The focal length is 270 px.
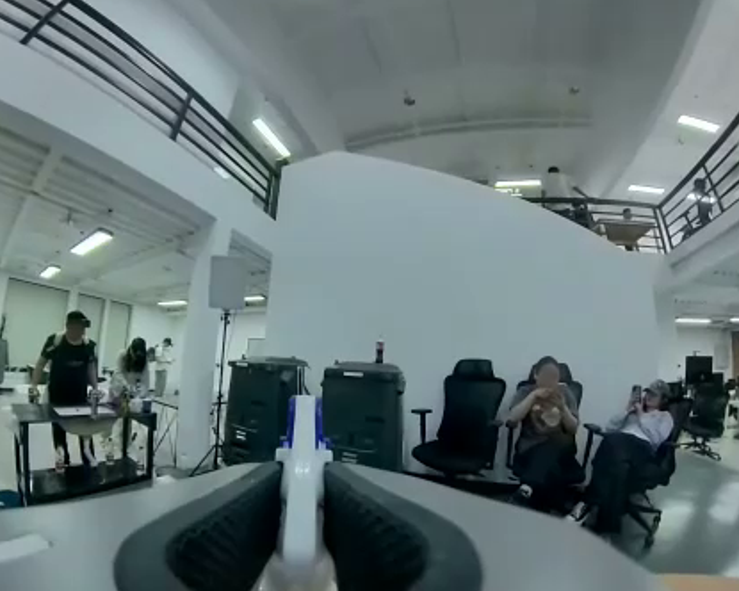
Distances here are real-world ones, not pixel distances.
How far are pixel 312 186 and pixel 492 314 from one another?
2238 mm

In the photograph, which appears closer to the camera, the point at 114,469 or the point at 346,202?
the point at 114,469

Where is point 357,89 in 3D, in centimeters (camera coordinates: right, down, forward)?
(-5.9, -352.8, 417.5)

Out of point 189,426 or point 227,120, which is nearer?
point 189,426

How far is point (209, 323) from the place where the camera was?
6.294 ft

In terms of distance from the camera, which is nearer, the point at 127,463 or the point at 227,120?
the point at 127,463

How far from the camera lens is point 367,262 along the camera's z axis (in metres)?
2.525

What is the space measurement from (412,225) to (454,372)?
1.342 m

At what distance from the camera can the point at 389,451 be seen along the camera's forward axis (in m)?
1.485

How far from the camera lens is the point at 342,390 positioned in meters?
1.613

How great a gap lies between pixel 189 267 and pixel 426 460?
157.73 inches

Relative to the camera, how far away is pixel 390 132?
5136mm

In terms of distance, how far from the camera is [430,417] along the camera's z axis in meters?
2.051

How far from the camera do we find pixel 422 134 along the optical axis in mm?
4984

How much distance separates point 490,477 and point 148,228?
4160mm

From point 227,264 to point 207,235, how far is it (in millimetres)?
772

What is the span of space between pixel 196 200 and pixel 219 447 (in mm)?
2038

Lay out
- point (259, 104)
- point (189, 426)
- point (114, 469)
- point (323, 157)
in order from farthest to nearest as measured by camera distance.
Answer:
1. point (259, 104)
2. point (323, 157)
3. point (189, 426)
4. point (114, 469)

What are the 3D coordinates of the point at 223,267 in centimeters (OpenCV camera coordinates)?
(-93.5, -20.3, 158.4)

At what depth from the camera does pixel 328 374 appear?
1657mm

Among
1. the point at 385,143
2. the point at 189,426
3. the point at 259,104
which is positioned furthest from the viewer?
the point at 385,143

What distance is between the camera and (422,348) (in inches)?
87.90

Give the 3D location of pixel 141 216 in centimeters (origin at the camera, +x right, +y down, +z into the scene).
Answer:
(-228.3, -92.0, 214.3)
